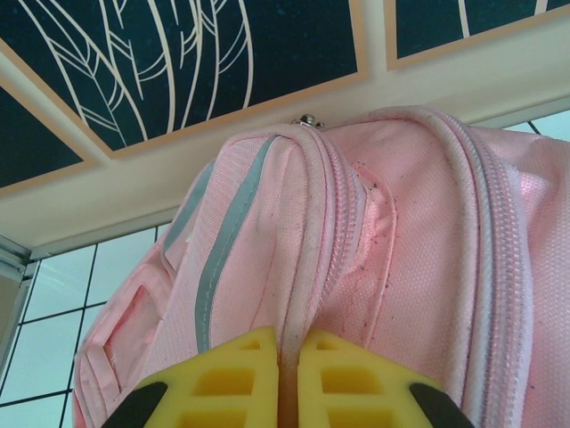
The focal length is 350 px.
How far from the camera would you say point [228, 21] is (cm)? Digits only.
32.6
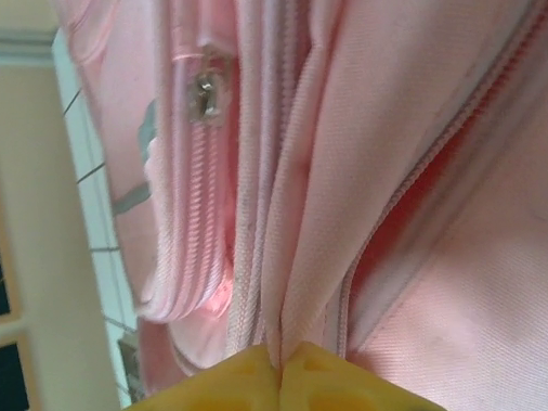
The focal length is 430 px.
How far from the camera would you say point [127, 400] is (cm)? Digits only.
59.9
